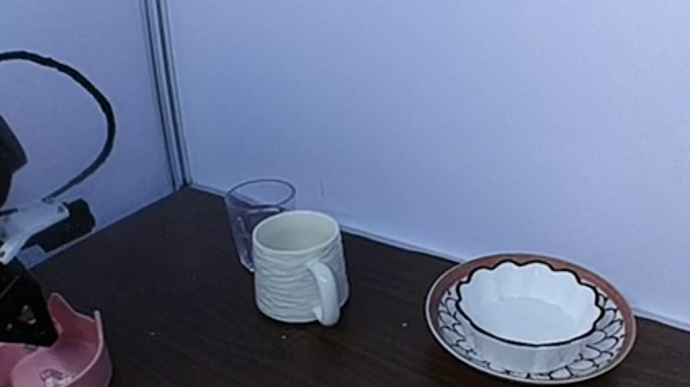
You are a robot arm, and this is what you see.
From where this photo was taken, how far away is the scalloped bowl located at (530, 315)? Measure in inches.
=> 21.2 inches.
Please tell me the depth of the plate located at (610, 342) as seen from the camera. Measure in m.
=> 0.467 metres.
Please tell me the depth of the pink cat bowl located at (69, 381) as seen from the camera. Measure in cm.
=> 47.1 centimetres.
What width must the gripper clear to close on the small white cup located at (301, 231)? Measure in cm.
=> 9.1 centimetres.
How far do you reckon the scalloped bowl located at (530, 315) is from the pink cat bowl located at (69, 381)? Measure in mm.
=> 459 millimetres.
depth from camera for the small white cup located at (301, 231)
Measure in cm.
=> 60.0 centimetres.
